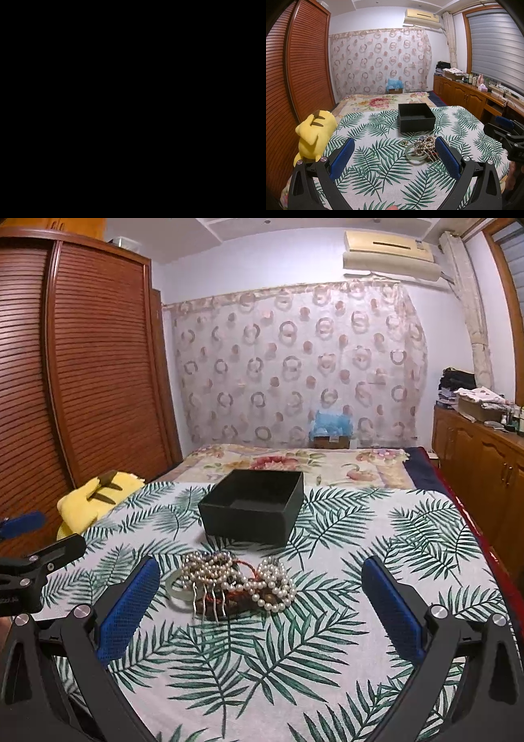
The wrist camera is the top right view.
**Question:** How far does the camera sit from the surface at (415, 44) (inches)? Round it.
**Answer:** ~73 inches.

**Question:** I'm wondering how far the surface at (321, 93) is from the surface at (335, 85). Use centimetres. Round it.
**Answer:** ~126 centimetres.

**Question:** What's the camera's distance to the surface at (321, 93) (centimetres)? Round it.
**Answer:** ~91 centimetres.

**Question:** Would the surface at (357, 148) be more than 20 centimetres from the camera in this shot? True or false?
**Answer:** True.

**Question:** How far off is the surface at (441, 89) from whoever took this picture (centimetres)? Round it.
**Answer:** ~202 centimetres.

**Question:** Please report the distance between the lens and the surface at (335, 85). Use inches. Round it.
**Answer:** ~78 inches.

